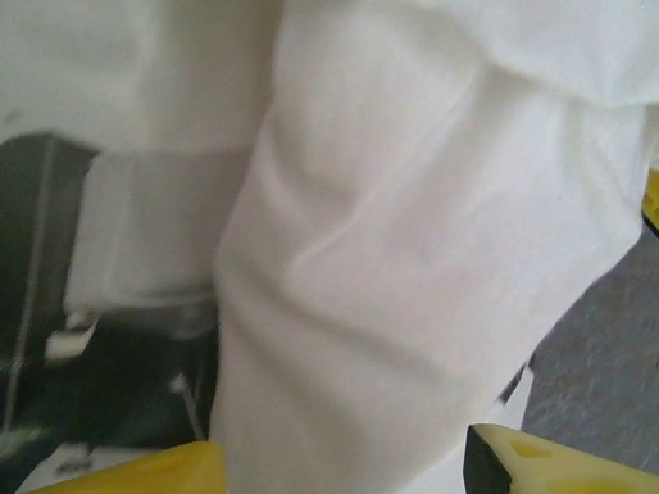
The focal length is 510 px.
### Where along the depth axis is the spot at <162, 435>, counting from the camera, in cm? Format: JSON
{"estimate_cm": 11.9}

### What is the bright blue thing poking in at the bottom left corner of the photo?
It's yellow, not blue; likely a gripper finger

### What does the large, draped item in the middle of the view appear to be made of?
Soft fabric

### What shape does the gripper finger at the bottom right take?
It looks like a wedge with a slanted top edge.

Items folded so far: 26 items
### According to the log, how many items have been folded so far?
So far, 26 items have been folded.

